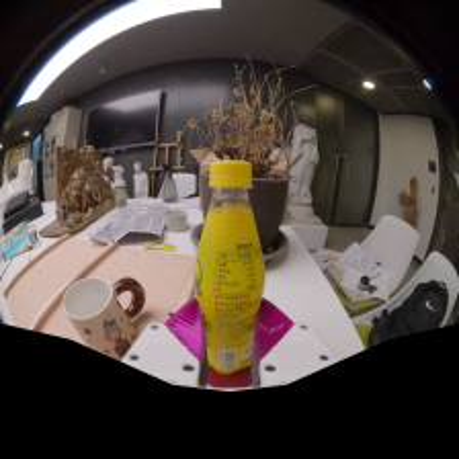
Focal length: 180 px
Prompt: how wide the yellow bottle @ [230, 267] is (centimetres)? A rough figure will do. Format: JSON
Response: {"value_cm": 4}

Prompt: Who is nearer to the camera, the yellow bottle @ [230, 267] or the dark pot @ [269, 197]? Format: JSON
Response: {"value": "yellow bottle"}

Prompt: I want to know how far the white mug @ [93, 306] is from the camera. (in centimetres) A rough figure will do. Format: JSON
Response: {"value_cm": 19}

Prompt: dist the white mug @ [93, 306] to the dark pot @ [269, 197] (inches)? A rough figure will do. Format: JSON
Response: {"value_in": 16}

